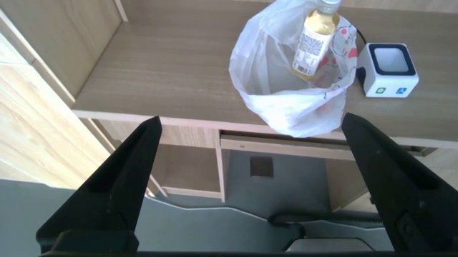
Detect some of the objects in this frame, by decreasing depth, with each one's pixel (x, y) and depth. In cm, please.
- white plastic bag: [262, 56], 57.4 cm
- bottle with yellow liquid: [320, 26], 44.6 cm

